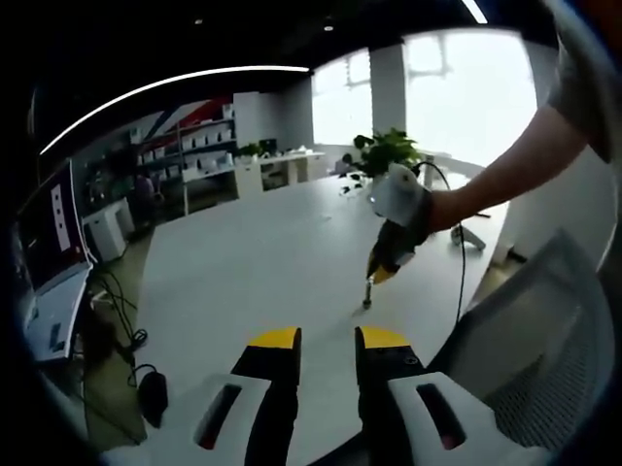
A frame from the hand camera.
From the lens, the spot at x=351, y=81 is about 308.0 cm away.
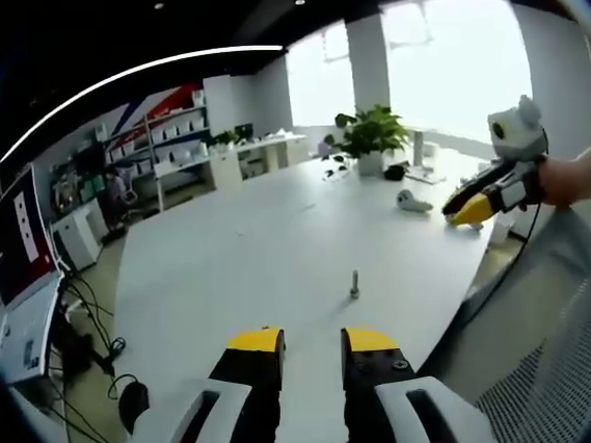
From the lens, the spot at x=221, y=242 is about 64.3 cm away.
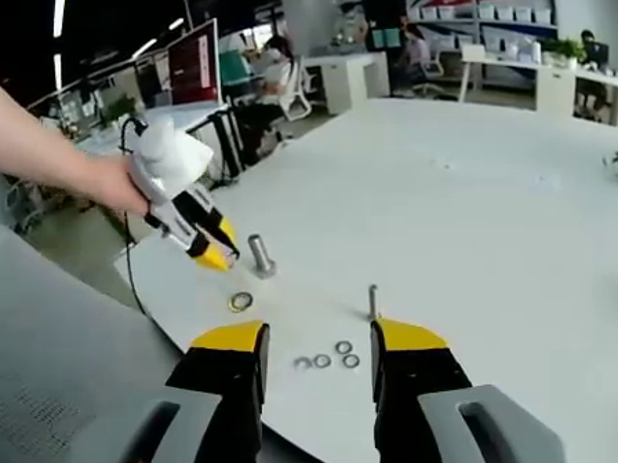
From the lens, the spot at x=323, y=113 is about 364.8 cm away.
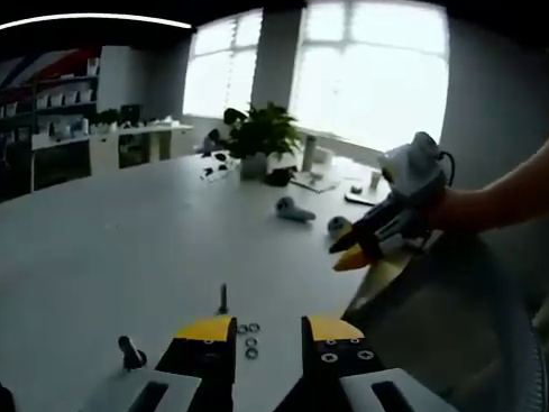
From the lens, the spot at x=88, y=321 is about 26.9 cm away.
